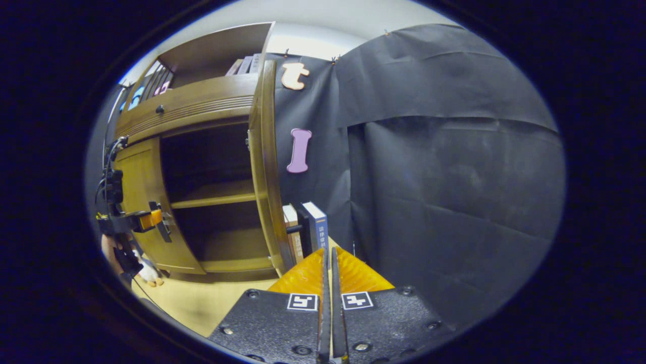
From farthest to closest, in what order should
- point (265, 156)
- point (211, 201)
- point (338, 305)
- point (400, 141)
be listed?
point (400, 141), point (211, 201), point (265, 156), point (338, 305)

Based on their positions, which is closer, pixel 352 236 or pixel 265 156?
pixel 265 156

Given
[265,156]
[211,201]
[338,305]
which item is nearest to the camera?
[338,305]

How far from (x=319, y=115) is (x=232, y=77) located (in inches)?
33.25

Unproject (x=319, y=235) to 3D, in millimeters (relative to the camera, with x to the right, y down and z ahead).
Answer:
(-16, 186, 516)

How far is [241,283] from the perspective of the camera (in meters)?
0.473

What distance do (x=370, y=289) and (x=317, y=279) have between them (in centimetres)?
3.6

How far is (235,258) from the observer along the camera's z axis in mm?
518

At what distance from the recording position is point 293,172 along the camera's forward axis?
108.5 cm

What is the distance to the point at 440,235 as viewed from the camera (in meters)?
0.504

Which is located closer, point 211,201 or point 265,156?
point 265,156

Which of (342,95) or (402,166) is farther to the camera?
(342,95)

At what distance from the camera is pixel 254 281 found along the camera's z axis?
19.73 inches

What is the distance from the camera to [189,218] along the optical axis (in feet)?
2.048

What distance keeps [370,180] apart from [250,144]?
2.389 feet

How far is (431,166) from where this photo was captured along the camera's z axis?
0.517 metres

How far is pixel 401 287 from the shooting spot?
63 mm

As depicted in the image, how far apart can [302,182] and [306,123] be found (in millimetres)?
468

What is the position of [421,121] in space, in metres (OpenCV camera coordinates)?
(0.381, -0.285, 0.504)

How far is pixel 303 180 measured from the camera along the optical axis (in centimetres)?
112.2

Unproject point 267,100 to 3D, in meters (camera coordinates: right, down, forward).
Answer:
(-0.045, -0.077, 0.106)

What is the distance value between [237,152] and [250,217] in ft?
1.235

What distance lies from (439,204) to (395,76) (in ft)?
2.186
